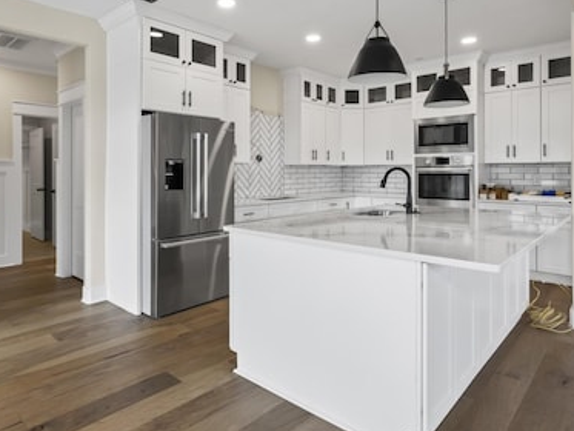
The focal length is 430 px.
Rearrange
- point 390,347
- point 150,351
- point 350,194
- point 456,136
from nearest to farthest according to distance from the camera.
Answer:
1. point 390,347
2. point 150,351
3. point 456,136
4. point 350,194

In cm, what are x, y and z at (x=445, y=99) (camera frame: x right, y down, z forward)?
(118, -88, 314)

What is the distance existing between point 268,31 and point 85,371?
323 centimetres

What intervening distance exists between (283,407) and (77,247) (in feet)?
11.0

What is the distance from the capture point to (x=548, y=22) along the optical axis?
3824 millimetres

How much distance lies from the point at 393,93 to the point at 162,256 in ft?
12.7

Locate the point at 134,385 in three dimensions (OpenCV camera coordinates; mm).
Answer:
(-858, 940, 2473)

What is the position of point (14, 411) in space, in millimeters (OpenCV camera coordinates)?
(-1365, 969, 2202)

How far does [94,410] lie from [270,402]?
885 mm

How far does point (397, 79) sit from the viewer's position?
2.55 meters

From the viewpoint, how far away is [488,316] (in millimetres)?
2587

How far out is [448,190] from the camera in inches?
202

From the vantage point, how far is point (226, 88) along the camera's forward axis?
4.49m

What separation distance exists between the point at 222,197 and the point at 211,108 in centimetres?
88

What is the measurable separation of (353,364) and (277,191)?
3764 millimetres

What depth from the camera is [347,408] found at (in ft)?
6.89

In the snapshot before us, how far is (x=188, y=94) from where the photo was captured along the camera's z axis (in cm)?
380

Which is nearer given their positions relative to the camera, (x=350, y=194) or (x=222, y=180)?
(x=222, y=180)

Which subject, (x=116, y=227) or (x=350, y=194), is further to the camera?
(x=350, y=194)

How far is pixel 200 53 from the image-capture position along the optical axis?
12.7 feet

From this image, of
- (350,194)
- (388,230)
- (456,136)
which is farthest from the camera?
(350,194)

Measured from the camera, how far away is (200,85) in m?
3.90

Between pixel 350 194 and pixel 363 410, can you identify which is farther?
pixel 350 194
